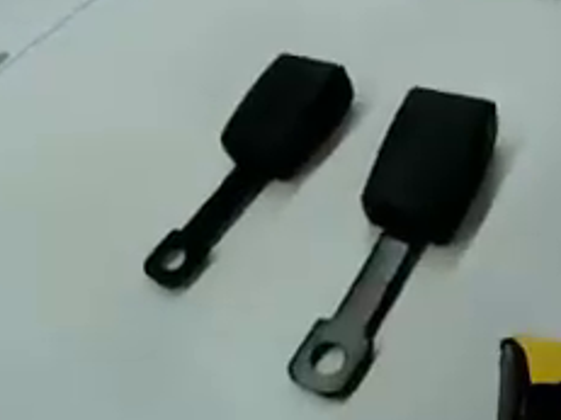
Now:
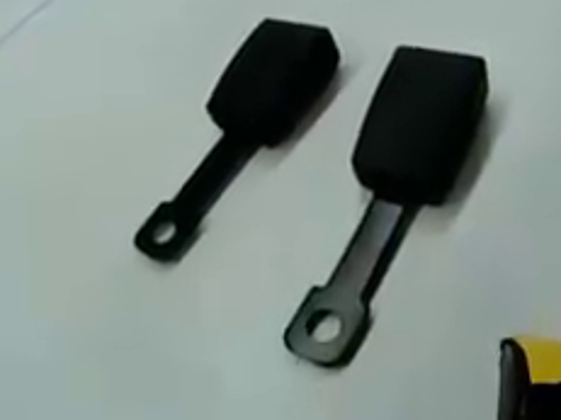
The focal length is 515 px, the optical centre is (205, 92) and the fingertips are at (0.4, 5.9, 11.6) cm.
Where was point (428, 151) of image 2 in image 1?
[437, 190]
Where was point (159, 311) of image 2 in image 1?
[165, 335]
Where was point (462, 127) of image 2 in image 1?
[471, 169]
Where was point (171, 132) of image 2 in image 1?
[184, 159]
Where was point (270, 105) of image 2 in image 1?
[284, 139]
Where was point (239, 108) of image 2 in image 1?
[252, 140]
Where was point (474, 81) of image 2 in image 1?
[484, 124]
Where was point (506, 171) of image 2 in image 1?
[512, 211]
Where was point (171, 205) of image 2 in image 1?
[181, 233]
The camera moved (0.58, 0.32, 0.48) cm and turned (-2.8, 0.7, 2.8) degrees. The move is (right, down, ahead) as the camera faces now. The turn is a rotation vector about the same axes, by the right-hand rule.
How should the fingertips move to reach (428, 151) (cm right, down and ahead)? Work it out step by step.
Match in image 1: (437, 190)
Lens distortion: too large to triangulate
Estimated depth ≈ 20.9 cm
Right of the camera ≈ 9.8 cm
Down from the camera ≈ 2.6 cm
From the fingertips = (right, down, depth) − fingertips = (9.8, 2.6, 20.9) − (0.4, 5.9, 11.6) = (9.4, -3.3, 9.3) cm
Would closing now pinch that exact spot? no
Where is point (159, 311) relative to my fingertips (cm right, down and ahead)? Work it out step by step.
Match in image 1: (165, 335)
Lens distortion: too large to triangulate
Estimated depth ≈ 23.1 cm
Right of the camera ≈ -2.2 cm
Down from the camera ≈ 10.6 cm
From the fingertips = (right, down, depth) − fingertips = (-2.2, 10.6, 23.1) − (0.4, 5.9, 11.6) = (-2.6, 4.7, 11.5) cm
Would closing now pinch that exact spot? no
